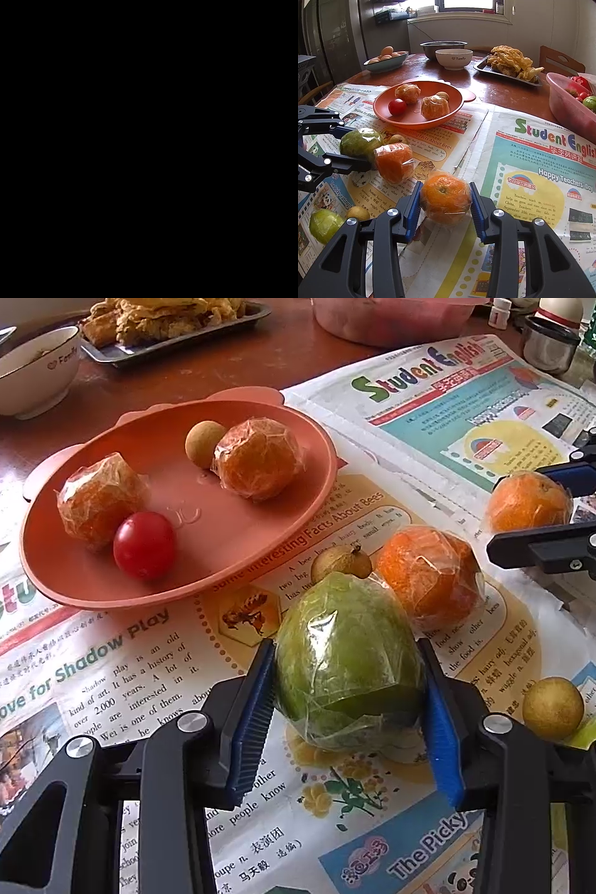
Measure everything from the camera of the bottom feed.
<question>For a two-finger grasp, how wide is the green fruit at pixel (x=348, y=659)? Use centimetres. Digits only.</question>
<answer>3.9</answer>
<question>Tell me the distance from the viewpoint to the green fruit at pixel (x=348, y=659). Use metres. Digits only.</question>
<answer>0.090</answer>
